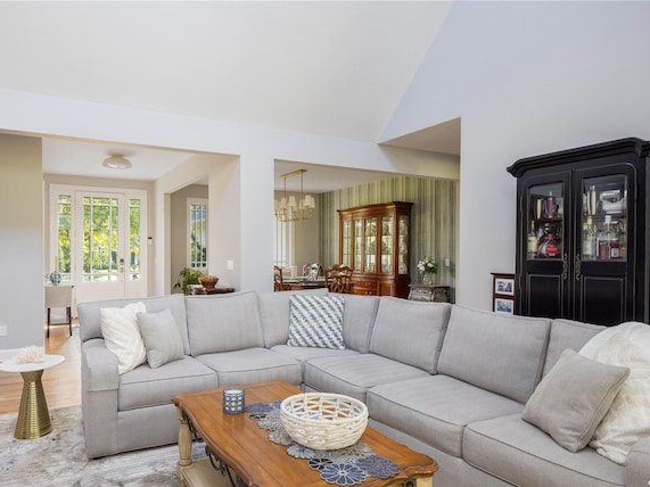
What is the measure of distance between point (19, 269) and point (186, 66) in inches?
118

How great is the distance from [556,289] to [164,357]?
2805mm

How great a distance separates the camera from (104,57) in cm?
388

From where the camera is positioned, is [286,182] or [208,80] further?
[286,182]

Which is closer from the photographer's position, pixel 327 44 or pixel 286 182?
pixel 327 44

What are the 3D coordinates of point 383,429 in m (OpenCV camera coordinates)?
(0.32, 1.03, 2.62)

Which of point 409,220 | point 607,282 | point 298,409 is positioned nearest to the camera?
point 298,409

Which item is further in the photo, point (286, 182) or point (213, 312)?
point (286, 182)

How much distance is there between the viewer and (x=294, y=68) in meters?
4.55

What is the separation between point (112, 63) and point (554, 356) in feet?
12.8

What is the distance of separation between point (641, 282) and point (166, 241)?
752 centimetres

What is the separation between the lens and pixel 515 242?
413cm

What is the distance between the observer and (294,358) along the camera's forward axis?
352cm

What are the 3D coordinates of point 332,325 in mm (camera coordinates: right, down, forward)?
(65, 677, 3895)

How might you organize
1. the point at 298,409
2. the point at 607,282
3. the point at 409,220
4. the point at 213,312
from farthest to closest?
the point at 409,220 → the point at 213,312 → the point at 607,282 → the point at 298,409

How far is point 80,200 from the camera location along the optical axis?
8.33 m

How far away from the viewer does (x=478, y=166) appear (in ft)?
14.8

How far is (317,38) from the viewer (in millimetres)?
4309

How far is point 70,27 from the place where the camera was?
3.61 metres

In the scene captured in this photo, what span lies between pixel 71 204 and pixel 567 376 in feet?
27.4

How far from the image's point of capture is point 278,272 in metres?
7.75

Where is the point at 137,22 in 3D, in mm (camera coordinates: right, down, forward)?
(-1471, -1734, 3719)

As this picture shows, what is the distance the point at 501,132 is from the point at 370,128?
1.68 metres
